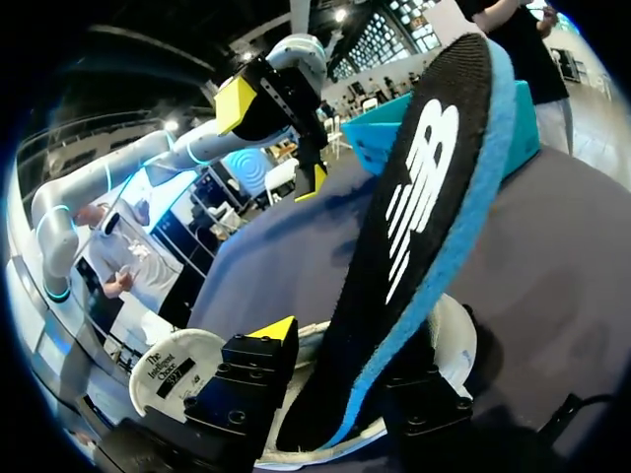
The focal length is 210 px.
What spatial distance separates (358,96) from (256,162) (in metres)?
4.904

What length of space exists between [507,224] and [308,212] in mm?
454

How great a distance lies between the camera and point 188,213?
3246 millimetres

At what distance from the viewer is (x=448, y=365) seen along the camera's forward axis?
0.080 metres

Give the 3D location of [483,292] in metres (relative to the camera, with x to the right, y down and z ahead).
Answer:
(0.152, 0.049, 0.159)

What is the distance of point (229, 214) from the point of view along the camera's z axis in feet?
11.496

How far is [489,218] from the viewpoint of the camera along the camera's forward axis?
0.212 m

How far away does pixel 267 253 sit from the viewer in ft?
1.621

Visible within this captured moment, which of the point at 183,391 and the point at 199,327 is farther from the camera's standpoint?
the point at 199,327

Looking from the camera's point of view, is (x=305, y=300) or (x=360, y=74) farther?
(x=360, y=74)

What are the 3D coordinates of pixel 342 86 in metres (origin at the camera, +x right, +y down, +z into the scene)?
(0.436, -5.181, 5.457)

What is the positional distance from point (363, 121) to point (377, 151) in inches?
7.77

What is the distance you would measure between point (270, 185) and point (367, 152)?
1461 millimetres

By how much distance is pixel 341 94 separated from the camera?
18.256ft

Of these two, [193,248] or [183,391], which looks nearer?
[183,391]

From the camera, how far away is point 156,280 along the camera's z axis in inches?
31.92

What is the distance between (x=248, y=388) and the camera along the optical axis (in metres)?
0.055

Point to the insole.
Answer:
(414, 217)
